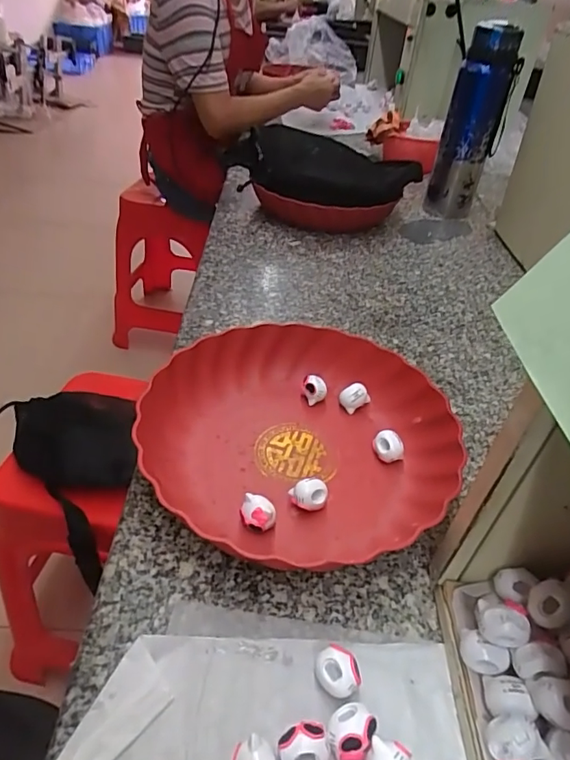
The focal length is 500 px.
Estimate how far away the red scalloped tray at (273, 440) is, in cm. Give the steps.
Edge pixels: (134, 442), (463, 442)
Physical size ≈ 26.6 cm
Size in pixels = 463 - 134 = 329 px
Depth = focal length × physical size / size in pixels = 500 × 26.6 / 329 = 40.4 cm
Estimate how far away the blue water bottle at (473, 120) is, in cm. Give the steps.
Edge pixels: (505, 20), (444, 218)
Physical size ≈ 32.9 cm
Size in pixels = √((505 - 444)² + (218 - 20)²) = 207 px
Depth = focal length × physical size / size in pixels = 500 × 32.9 / 207 = 79.5 cm
